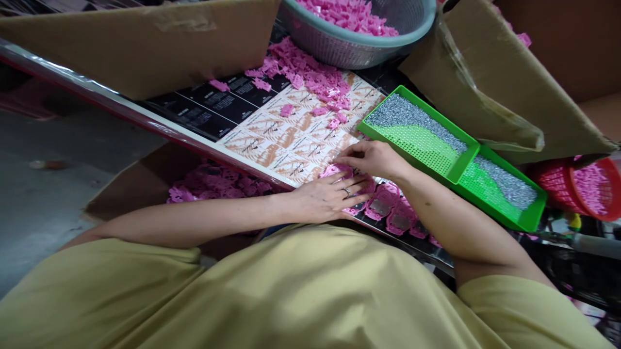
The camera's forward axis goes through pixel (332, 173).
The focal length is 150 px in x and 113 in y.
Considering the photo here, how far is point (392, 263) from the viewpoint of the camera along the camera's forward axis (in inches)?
7.67

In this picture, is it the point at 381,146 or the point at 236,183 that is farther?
the point at 236,183

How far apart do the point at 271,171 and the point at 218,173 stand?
0.481 m

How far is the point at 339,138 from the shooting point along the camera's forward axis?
29.0cm

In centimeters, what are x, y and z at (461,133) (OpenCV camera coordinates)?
(28.0, -11.5, 33.3)

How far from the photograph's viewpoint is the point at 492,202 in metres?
0.362

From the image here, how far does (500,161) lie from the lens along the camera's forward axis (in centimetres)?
35.9

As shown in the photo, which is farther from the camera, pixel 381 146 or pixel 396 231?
pixel 396 231

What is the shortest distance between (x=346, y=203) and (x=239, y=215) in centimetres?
14.6

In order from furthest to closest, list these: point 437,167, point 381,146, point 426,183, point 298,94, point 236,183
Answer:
point 236,183, point 437,167, point 298,94, point 381,146, point 426,183

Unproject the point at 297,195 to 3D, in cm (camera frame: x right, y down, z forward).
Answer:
(-4.8, 4.0, 21.6)

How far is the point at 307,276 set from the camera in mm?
155

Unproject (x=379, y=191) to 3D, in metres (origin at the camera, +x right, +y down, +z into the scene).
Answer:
(0.089, 0.045, 0.287)

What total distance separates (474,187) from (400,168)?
0.903 feet

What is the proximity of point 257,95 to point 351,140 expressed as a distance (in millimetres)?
192

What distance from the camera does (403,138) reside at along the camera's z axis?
1.037 ft

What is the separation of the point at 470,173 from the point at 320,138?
0.359 metres

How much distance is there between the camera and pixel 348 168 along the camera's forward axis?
0.908 feet

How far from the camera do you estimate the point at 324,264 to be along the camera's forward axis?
6.85 inches

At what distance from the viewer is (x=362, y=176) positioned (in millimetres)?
274

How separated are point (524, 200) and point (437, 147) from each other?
0.295 metres

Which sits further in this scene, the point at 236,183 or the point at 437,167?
the point at 236,183

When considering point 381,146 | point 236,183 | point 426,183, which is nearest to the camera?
point 426,183
